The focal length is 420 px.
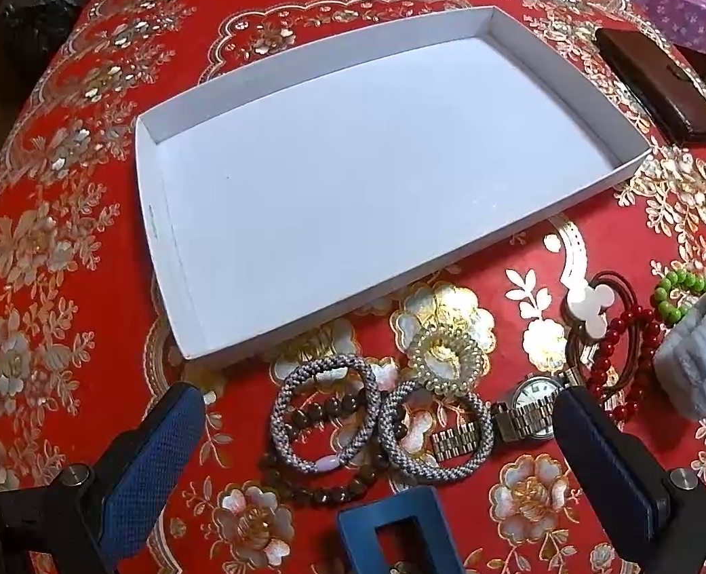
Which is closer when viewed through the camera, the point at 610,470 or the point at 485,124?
the point at 610,470

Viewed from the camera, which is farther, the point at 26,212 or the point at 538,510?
the point at 26,212

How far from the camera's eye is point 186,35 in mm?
380

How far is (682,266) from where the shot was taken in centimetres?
23.3

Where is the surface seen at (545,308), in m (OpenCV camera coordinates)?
(0.114, 0.013, 0.230)

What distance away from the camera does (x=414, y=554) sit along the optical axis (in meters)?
0.180

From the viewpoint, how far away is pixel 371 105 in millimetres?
301

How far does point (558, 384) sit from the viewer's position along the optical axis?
0.202 meters

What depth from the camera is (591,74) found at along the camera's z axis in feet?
1.047

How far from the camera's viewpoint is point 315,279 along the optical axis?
0.245 metres

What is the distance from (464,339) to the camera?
219 mm

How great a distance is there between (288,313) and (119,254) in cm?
13.8

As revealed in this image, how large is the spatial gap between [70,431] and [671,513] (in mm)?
298

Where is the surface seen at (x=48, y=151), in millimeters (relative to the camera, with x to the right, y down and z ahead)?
(-311, -133, 324)

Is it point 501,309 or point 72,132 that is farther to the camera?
point 72,132

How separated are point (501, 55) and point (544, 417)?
31.3 cm

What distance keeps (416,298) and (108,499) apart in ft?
0.644
